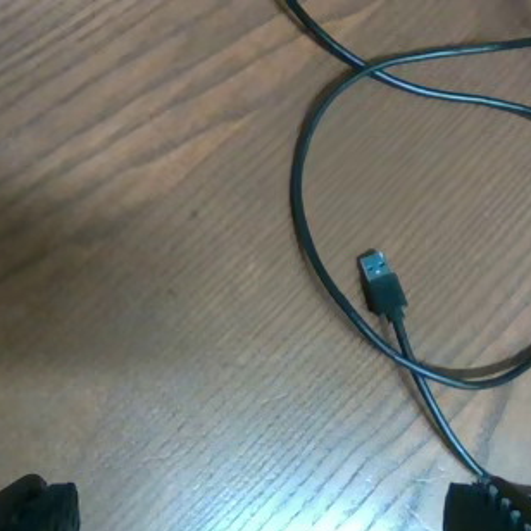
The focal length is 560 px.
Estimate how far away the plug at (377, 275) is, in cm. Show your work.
Actual size ≈ 3.7 cm
Edge pixels: (369, 250), (393, 321)
Apparent size = √((393 - 369)² + (321 - 250)²) = 75 px
Depth = focal length · actual size / apparent size = 560 · 3.7 / 75 = 27.6 cm
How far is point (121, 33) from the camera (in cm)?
26.7
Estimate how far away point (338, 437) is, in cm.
26.1
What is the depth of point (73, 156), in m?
0.253
